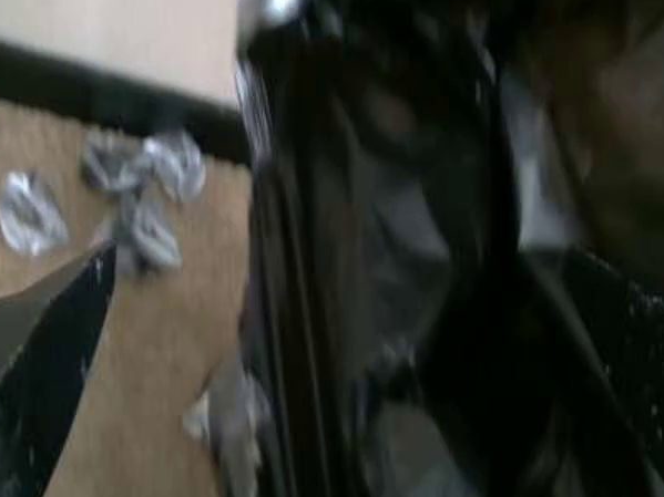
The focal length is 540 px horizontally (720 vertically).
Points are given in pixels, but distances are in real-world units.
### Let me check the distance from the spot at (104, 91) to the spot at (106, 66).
About 1.9 cm

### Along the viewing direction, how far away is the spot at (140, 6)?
About 42.1 cm

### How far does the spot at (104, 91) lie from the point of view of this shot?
About 46.7 cm

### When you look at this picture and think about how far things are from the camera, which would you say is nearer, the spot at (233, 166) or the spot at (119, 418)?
The spot at (119, 418)

